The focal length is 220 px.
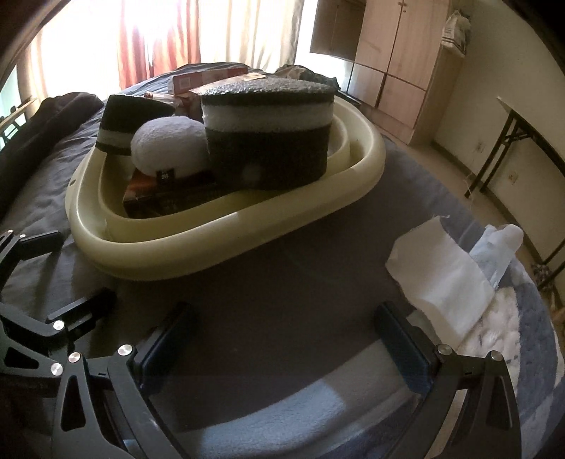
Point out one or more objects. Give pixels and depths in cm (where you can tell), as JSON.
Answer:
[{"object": "wooden wardrobe", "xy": [399, 53]}, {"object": "cream plastic basin", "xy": [198, 240], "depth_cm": 8.0}, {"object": "folding table", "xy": [535, 133]}]

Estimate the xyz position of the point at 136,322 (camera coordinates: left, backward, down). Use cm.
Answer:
(9.6, -11.2, 5.5)

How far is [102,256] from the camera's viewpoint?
0.073 meters

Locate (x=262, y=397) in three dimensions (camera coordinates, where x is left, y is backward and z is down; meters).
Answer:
(0.010, -0.096, 0.087)

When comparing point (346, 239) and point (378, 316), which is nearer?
point (378, 316)

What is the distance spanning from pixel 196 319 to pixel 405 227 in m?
0.183

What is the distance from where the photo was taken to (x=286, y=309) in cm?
12.9

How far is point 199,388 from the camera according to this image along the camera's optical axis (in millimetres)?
95

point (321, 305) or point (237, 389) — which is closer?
point (237, 389)

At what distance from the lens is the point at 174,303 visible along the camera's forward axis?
0.407ft

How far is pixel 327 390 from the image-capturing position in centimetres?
9.9

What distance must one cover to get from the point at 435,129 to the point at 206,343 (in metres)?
1.971

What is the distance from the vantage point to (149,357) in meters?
0.066

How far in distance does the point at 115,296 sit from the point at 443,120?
2.035 m

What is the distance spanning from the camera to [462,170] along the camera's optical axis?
4.056ft

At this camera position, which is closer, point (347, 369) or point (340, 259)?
point (347, 369)

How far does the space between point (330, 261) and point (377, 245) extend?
45 mm

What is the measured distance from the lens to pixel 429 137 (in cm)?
130.6
